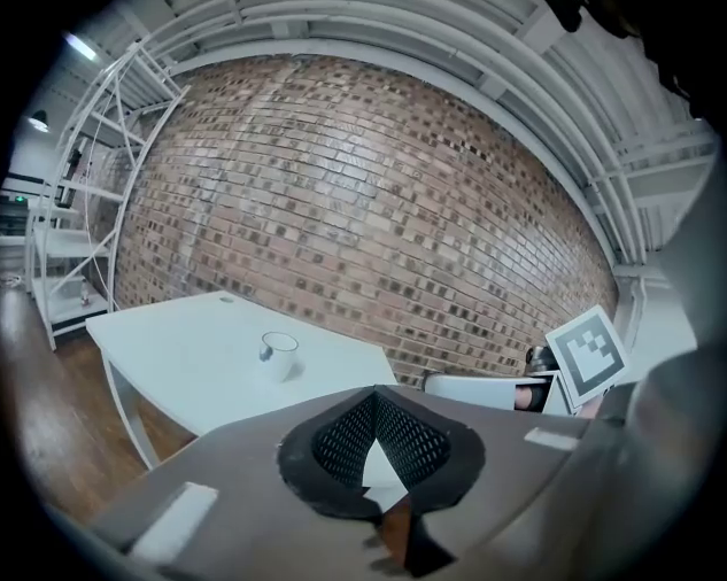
Tell me the distance from the camera to the spot at pixel (513, 210). I need it in centimeters. A rough figure will do. Number only.
77
From the camera, how far is the spot at pixel (423, 434) in centimeters? A rough figure will do. Number only.
6
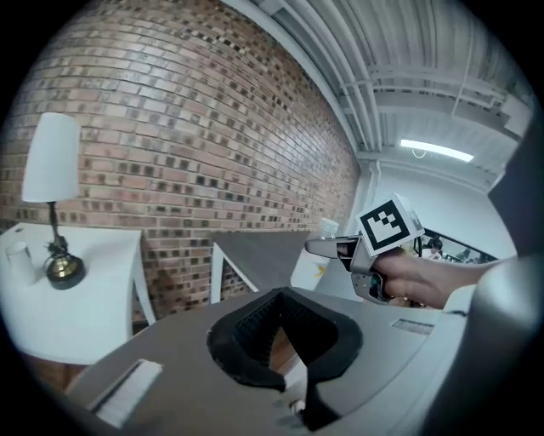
Tell me the distance from the camera to the spot at pixel (302, 140). I need it in centimeters. A rough figure will do. Number only.
106
From the camera, how far is the spot at pixel (331, 107) in centimeters? A rough figure will do. Number only.
124
